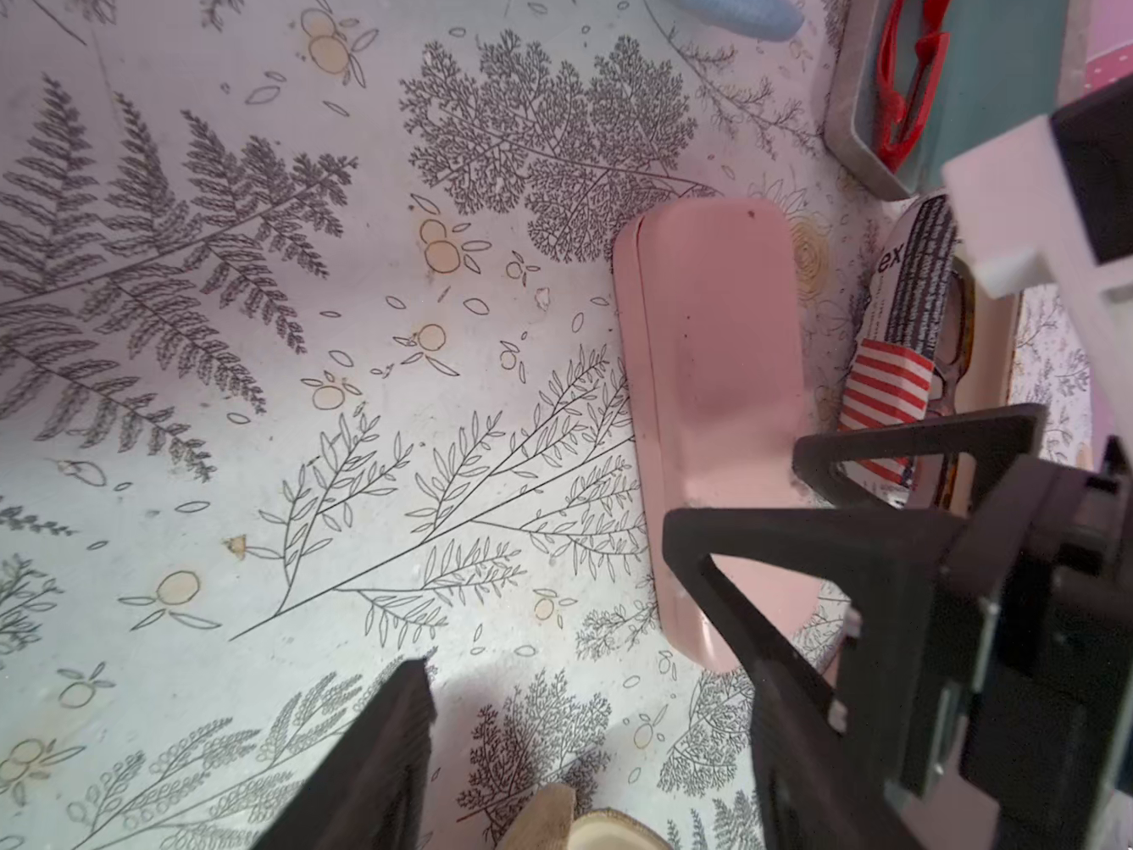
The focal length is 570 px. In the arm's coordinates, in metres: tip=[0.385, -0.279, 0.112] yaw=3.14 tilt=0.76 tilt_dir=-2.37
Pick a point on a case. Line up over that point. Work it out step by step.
Case: pixel (720, 397)
Going straight down, the gripper lands at: (427, 541)
Offset right in the image: about 0.095 m
Offset up in the image: about 0.040 m
Image right, in the arm's axes = (cos(yaw), sin(yaw)) = (cos(3.14), sin(3.14)) = (-1.000, 0.002)
Image up, in the arm's axes = (-sin(yaw), cos(yaw)) = (-0.002, -1.000)
Move = offset right * image right + offset up * image up = 0.095 * (-1.000, 0.002) + 0.040 * (-0.002, -1.000) = (-0.095, -0.040) m
Goal = tip + move = (0.385, -0.279) + (-0.095, -0.040) = (0.290, -0.319) m
Distance to move = sqrt((-0.095)^2 + (-0.040)^2) = 0.103 m
Lined up before moving (within 0.02 m)? 0.103 >= 0.02, so no
